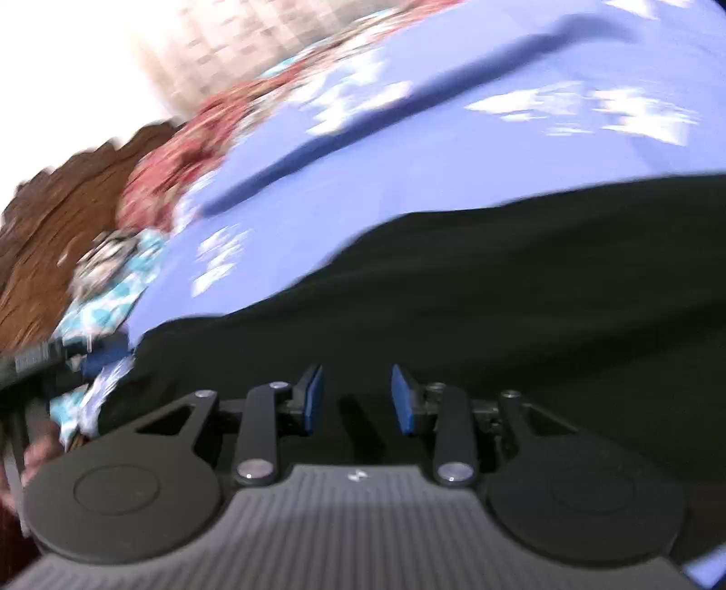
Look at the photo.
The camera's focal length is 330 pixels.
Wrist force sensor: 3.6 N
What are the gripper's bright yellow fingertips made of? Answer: The fingertips are blue, not yellow.
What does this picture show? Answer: A gripper faces a black piece of cloth spread over a blue and white sheet, with carved brown wood and other fabrics blurred in the background.
What's the camera's distance to the surface at (419, 420)? No need to be exact. Tell me briefly. Answer: Maybe 9 cm.
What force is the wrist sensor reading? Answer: 3.6 N
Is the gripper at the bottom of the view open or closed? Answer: It's open.
Does the gap between the lens and the point at pixel (499, 282) exceed 7 cm? (yes/no) Answer: Yes.
Work out whether the surface at (247, 18) or the surface at (524, 359) is the more distant one. Answer in a sentence. Answer: The surface at (247, 18) is deeper.
